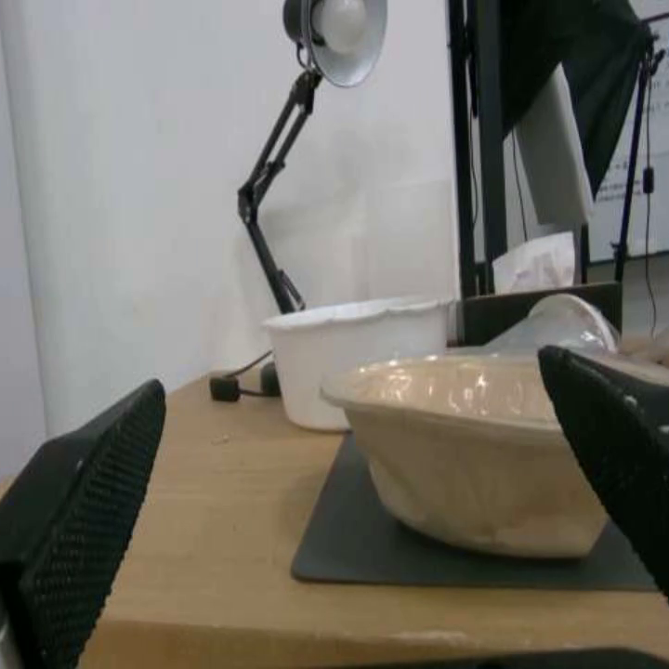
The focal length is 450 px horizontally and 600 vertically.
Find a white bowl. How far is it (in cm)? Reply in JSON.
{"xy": [316, 342], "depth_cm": 44.7}
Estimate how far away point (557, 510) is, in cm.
21.5
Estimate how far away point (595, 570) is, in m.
0.221
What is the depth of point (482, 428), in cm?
20.2
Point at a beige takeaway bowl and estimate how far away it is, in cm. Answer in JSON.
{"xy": [470, 456], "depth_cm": 21.7}
